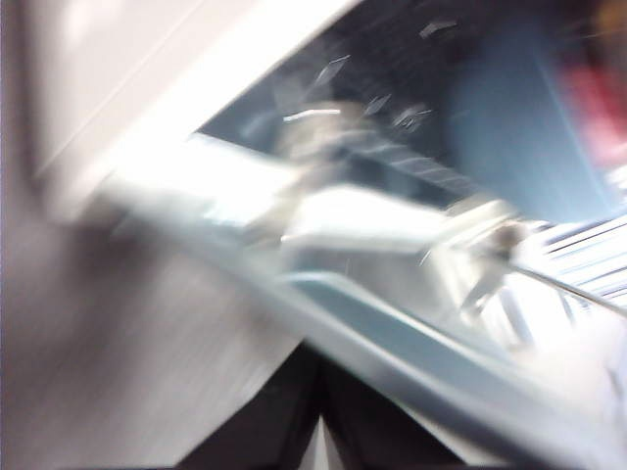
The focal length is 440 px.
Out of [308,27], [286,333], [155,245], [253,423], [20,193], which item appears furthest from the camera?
[286,333]

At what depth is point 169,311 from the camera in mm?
192

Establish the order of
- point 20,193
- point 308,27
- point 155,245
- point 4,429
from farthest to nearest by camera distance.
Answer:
point 155,245 → point 20,193 → point 4,429 → point 308,27

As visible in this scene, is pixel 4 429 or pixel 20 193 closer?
pixel 4 429

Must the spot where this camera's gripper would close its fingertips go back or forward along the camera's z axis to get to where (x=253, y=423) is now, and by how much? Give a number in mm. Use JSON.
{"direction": "back", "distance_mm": 45}

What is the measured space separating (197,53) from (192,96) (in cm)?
1.2

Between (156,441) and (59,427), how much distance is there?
3.6cm

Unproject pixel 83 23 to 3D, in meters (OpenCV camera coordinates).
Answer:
(-0.068, -0.061, 0.128)

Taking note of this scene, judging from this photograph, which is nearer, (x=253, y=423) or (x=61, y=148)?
(x=253, y=423)

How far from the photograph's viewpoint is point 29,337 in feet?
0.485

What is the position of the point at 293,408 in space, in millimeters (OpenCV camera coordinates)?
(-5, 32, 82)

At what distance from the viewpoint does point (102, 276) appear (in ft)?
0.574

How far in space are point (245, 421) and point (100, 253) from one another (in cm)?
12.6

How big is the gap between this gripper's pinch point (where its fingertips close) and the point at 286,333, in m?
0.124

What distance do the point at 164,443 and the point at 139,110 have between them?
0.123 metres

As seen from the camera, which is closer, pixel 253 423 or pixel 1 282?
pixel 253 423

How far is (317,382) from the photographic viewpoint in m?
0.105

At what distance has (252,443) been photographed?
0.073 meters

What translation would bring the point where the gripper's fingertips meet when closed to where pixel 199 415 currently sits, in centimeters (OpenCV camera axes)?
(-5.1, 4.5, 6.2)

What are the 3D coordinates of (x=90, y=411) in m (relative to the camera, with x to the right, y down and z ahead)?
(-0.079, 0.061, 0.154)

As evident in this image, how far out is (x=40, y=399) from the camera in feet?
0.471

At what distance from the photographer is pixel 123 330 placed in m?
0.174

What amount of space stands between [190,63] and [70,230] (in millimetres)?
96

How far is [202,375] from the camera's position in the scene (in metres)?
0.193

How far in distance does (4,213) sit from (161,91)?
83mm

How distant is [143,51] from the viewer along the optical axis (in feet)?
0.385

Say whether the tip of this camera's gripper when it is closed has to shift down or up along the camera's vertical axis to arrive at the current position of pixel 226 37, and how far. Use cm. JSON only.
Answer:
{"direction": "up", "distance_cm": 7.7}
